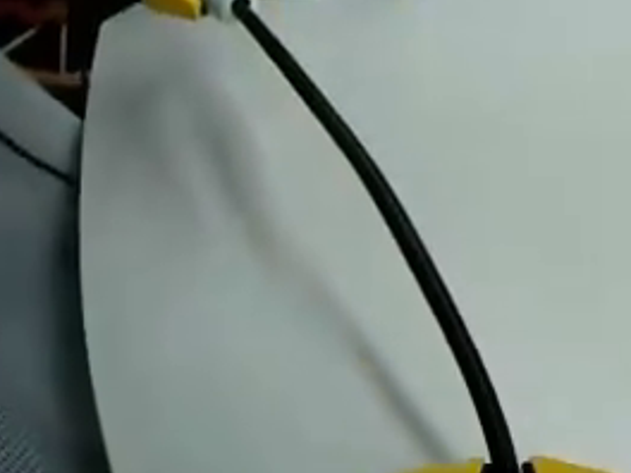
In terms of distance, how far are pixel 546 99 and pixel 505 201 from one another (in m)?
0.08

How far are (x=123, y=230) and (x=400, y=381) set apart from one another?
0.604 ft

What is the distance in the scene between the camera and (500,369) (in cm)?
16.2

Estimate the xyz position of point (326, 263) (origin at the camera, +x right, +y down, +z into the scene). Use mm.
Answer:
(4, 12, 217)

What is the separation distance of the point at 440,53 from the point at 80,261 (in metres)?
0.26

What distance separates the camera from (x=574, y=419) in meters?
0.14

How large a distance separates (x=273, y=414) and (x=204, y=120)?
213mm

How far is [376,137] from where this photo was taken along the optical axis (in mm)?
265

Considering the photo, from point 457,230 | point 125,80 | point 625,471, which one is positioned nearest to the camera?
point 625,471

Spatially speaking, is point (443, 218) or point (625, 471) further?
point (443, 218)

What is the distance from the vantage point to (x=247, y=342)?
20.3cm

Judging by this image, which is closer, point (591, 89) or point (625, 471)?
point (625, 471)

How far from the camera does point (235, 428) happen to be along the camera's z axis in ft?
0.59

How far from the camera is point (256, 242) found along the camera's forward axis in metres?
0.24

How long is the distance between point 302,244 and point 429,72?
0.14 meters

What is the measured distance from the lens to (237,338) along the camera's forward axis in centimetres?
20.6

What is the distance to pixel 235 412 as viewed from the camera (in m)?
0.18

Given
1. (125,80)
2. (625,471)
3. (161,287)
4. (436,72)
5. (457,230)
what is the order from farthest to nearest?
(125,80) > (436,72) > (161,287) > (457,230) > (625,471)

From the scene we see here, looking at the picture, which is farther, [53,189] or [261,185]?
[53,189]

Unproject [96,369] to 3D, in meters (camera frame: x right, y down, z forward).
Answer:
(-0.107, 0.060, 0.219)

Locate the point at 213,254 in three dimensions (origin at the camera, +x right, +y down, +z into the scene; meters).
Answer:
(-0.050, 0.009, 0.242)

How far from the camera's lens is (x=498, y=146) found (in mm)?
235

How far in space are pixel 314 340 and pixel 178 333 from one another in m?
0.07
